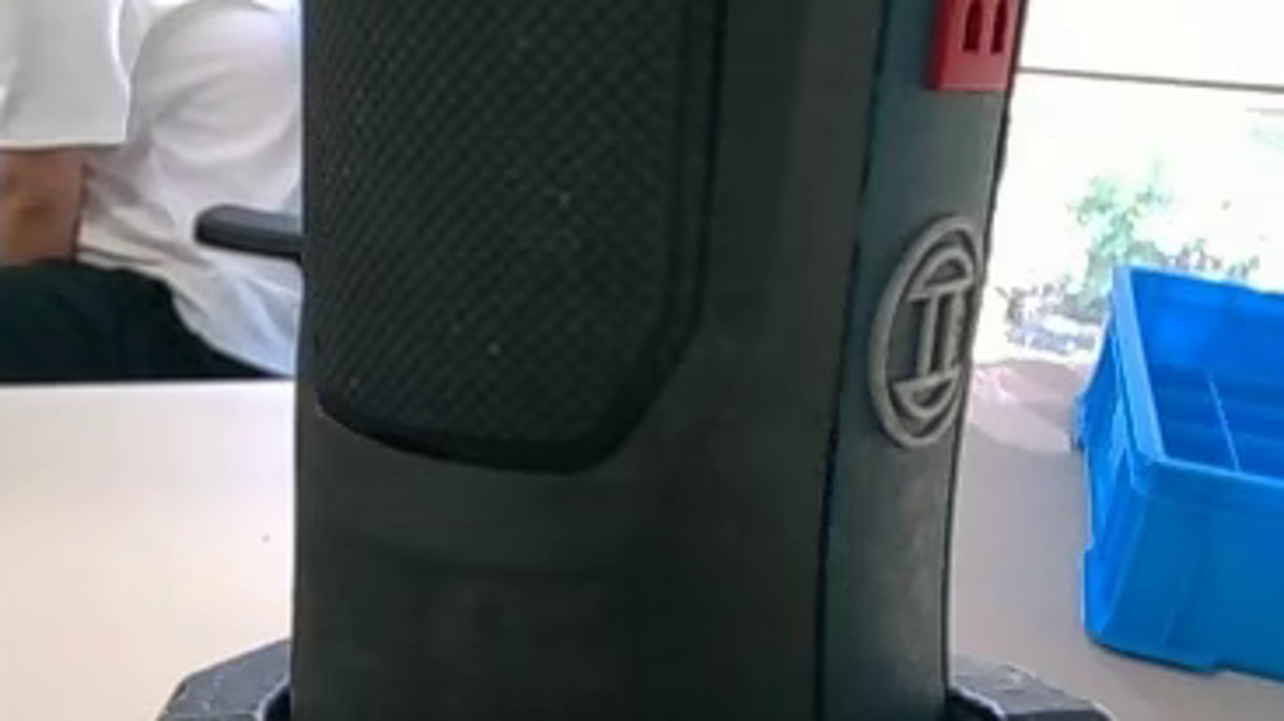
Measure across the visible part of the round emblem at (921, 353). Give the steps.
Physical size ≈ 1.0 cm
Endpoints: (911, 447), (935, 224)
Size in the image = sqrt((935 - 911)^2 + (447 - 224)^2) = 224 px
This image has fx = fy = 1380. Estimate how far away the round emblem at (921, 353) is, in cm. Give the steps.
Distance from the camera = focal length * physical size / size in the image = 1380 * 1.0 / 224 = 6.2 cm
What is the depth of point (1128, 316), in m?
0.644
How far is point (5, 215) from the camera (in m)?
1.363
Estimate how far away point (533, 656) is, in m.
0.065
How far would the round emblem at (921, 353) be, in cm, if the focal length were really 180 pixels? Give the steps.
Distance from the camera = focal length * physical size / size in the image = 180 * 1.0 / 224 = 0.8 cm
